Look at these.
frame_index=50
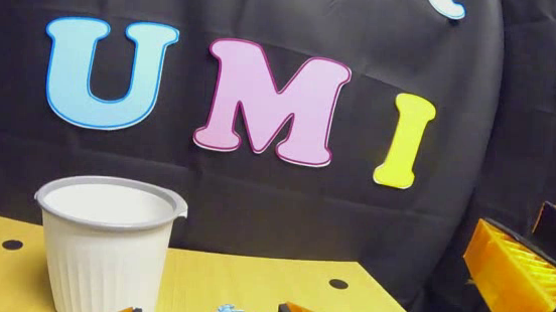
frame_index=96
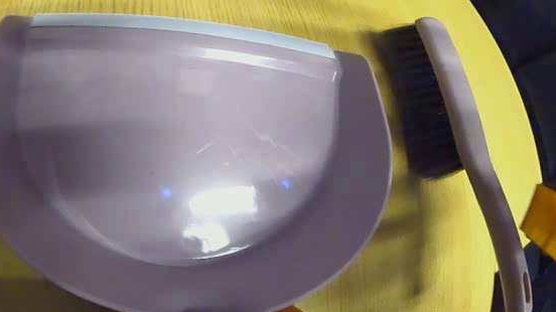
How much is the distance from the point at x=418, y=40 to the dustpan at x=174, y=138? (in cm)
24 cm
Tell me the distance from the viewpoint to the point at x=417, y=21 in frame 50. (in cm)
94 cm
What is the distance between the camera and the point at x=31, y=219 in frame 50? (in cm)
69 cm
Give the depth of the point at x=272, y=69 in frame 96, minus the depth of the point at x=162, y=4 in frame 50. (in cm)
-55 cm
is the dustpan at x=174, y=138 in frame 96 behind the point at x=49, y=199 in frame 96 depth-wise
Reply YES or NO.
YES
